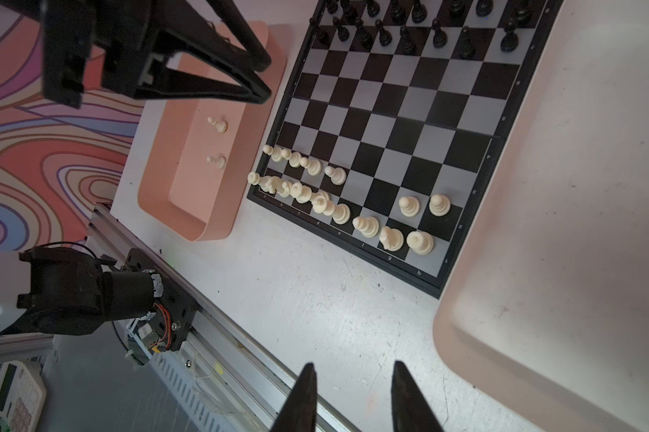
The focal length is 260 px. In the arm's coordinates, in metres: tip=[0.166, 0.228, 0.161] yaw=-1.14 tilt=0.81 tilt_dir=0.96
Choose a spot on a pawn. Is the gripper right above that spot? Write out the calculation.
Pawn: pixel (218, 125)
Spot straight below the gripper: (430, 322)
Offset right in the picture ≈ -0.276 m
Offset up in the picture ≈ 0.240 m
Picture right, in the arm's axes = (cos(yaw), sin(yaw)) = (cos(-1.14), sin(-1.14)) = (0.418, -0.909)
Picture up, in the arm's axes = (-sin(yaw), cos(yaw)) = (0.909, 0.418)
Move = offset right * picture right + offset up * picture up = -0.276 * (0.418, -0.909) + 0.240 * (0.909, 0.418) = (0.103, 0.351) m
Goal = tip + move = (0.166, 0.228) + (0.103, 0.351) = (0.269, 0.579) m
Length of the move = sqrt(0.103^2 + 0.351^2) = 0.366 m
Lined up (within 0.02 m)? 0.366 >= 0.02, so no
